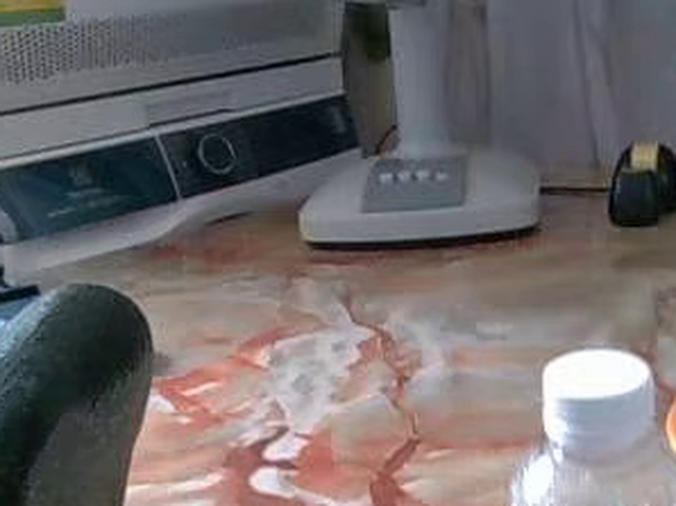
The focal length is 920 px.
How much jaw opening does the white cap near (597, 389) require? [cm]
I'd estimate 2.9 centimetres.
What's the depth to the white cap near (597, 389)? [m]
Approximately 0.237 metres.
